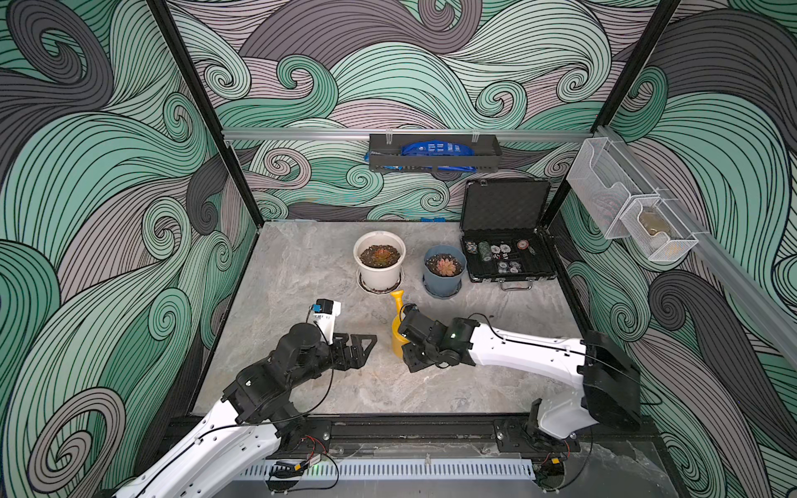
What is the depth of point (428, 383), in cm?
83.5
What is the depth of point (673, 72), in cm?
72.7
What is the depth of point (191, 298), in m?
0.854
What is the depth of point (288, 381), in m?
0.525
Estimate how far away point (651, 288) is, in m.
0.785
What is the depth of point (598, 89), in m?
0.879
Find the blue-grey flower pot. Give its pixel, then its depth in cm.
(440, 286), 98.2 cm
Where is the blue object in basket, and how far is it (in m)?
(430, 148), 0.940 m
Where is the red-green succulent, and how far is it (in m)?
(380, 256), 0.980 m
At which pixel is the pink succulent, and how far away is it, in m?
(442, 264), 0.964 m
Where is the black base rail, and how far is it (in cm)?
(355, 436), 75.8 cm
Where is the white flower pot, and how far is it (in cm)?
(380, 256), 98.0 cm
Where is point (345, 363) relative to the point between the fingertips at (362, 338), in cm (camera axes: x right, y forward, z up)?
-2.5, -10.4, -1.8
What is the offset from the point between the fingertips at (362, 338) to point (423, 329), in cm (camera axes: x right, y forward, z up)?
13.2, -10.7, 5.1
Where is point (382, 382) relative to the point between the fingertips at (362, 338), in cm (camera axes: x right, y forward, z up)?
4.3, 12.2, -15.9
